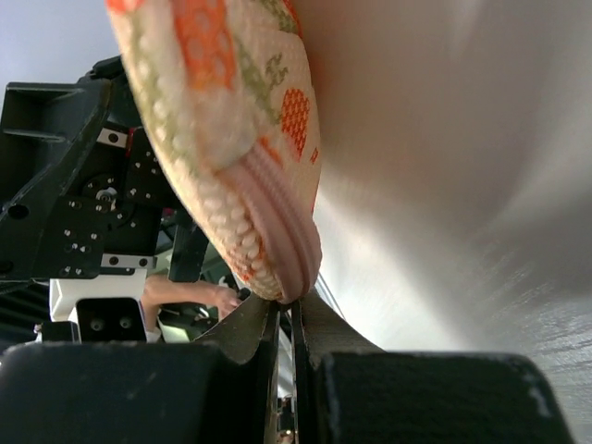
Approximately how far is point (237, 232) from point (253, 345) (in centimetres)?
2.7

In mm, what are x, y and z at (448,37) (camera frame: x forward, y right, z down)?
(69, 29, -36)

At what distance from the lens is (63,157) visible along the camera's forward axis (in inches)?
6.42

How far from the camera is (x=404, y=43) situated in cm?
8.1

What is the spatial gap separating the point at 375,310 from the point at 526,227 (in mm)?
138

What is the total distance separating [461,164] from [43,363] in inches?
3.24

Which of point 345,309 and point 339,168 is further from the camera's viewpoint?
point 345,309

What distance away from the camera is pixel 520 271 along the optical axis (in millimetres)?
79

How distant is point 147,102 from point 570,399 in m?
0.113

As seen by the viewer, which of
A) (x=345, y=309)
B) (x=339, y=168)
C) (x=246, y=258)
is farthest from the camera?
(x=345, y=309)

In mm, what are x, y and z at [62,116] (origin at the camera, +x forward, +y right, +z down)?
(172, -112, -52)

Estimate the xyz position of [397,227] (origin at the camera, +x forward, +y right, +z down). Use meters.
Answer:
(0.128, 0.036, 0.001)

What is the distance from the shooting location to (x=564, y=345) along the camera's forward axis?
0.076 meters

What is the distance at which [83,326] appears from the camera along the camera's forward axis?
22.7cm

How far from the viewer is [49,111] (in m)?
0.184

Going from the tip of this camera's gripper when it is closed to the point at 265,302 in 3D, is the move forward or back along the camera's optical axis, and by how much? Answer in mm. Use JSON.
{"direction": "back", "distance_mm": 45}

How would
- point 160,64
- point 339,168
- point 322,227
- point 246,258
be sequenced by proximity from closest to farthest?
point 160,64 < point 246,258 < point 339,168 < point 322,227

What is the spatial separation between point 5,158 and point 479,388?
227 mm

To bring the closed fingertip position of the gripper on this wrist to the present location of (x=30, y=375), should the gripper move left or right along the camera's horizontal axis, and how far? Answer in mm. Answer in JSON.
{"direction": "left", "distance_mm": 20}

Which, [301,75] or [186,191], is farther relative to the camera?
[301,75]

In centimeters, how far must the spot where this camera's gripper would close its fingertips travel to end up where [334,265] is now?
10.6

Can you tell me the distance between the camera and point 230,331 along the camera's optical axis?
0.084 metres

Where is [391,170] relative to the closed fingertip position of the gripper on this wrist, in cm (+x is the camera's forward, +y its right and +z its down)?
(-3.5, 3.4, -3.7)

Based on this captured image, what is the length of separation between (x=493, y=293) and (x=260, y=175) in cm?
6.6

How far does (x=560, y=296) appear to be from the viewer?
0.234 feet

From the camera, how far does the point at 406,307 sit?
15.5cm

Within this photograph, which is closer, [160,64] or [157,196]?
[160,64]
